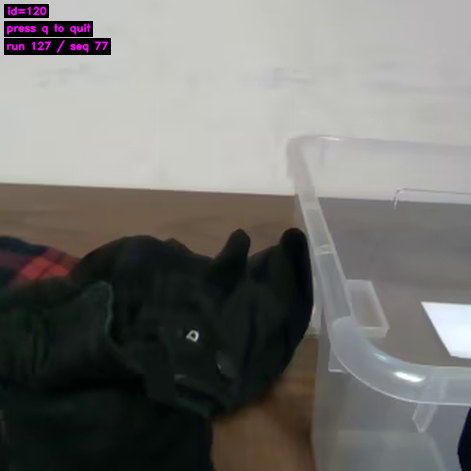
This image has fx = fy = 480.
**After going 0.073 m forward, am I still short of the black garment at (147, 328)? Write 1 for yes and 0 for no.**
1

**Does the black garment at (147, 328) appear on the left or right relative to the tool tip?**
Left.

